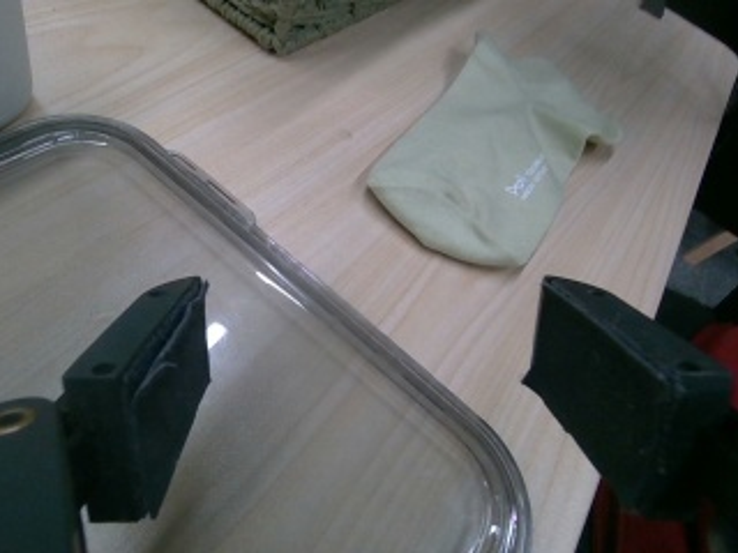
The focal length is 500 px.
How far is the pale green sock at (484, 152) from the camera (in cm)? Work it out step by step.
Actual size: about 7.8 cm
Edge pixels: (427, 108), (559, 209)
Apparent size = sqrt((559 - 427)^2 + (209 - 108)^2) = 166 px
Distance from the camera = focal length * actual size / apparent size = 500 * 7.8 / 166 = 23.5 cm
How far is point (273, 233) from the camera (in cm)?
17.8
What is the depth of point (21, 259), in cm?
14.5
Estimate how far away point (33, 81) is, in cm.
18.4
